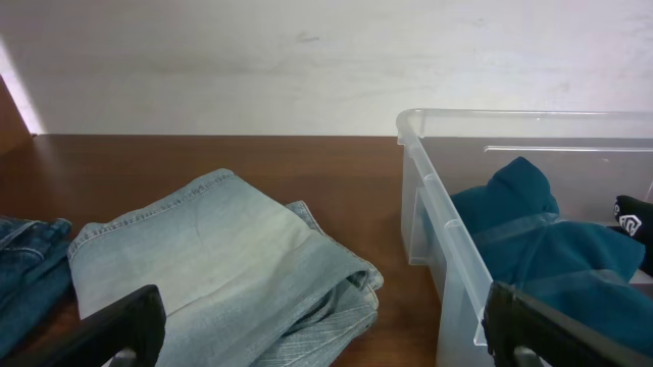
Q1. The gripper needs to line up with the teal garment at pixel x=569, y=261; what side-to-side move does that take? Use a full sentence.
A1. The lateral shift required before the jaws line up with the teal garment at pixel x=569, y=261 is 17.2 centimeters to the right.

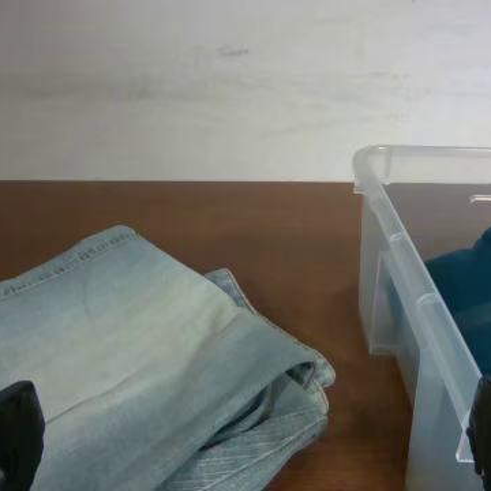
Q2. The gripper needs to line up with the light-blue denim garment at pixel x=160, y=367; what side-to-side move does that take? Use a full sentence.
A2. The lateral shift required before the jaws line up with the light-blue denim garment at pixel x=160, y=367 is 6.5 centimeters to the left.

